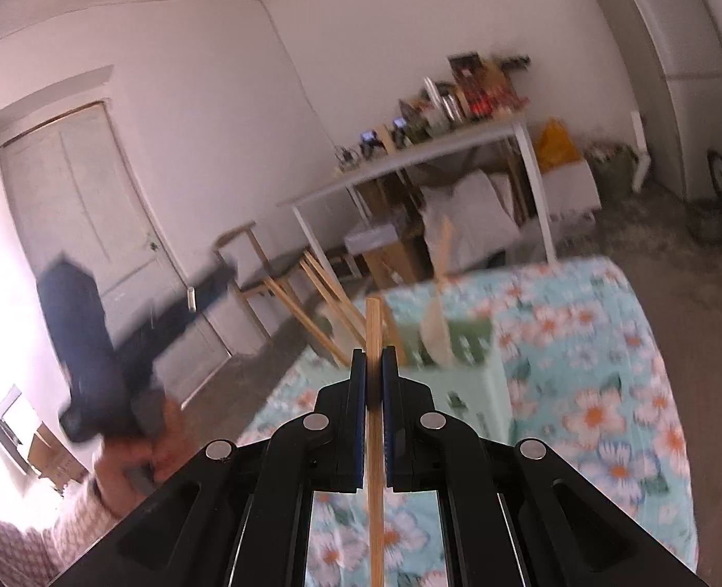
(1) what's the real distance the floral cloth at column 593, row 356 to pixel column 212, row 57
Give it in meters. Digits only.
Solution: 2.73
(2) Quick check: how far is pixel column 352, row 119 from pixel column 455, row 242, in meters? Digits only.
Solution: 1.50
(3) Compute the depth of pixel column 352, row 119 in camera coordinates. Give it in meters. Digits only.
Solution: 2.38
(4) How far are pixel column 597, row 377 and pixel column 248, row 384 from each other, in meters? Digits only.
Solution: 1.65
